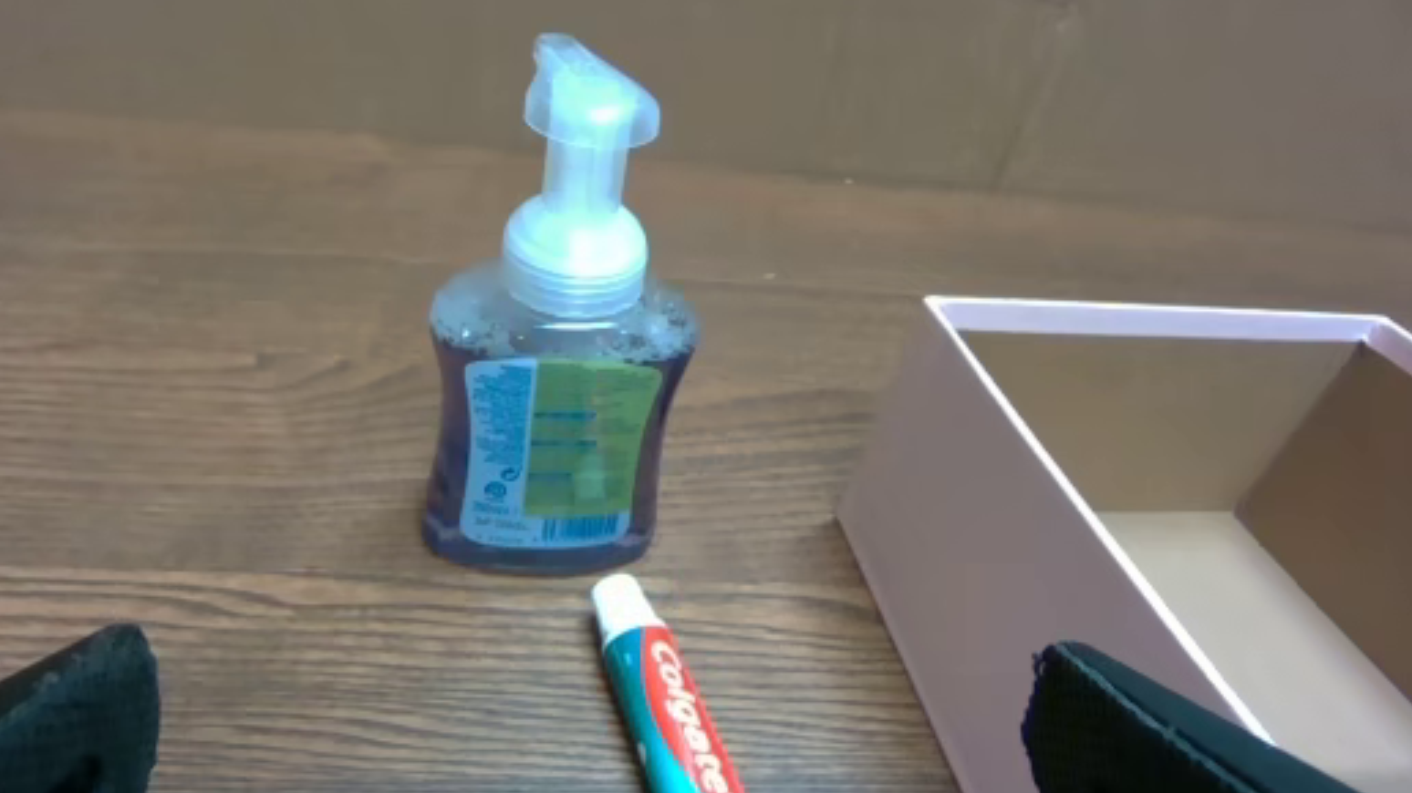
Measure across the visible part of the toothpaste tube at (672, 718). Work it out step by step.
Actual size ~ 2.3 cm
Edges: (631, 737), (704, 705)
Size in pixels = sqrt((704 - 631)**2 + (737 - 705)**2) = 80 px
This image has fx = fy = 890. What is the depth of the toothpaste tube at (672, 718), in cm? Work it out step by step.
Distance from the camera = focal length * actual size / size in pixels = 890 * 2.3 / 80 = 25.6 cm
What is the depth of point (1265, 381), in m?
0.33
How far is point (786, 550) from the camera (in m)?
0.34
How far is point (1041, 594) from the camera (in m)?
0.23
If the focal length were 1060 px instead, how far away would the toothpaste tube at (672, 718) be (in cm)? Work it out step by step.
Distance from the camera = focal length * actual size / size in pixels = 1060 * 2.3 / 80 = 30.5 cm
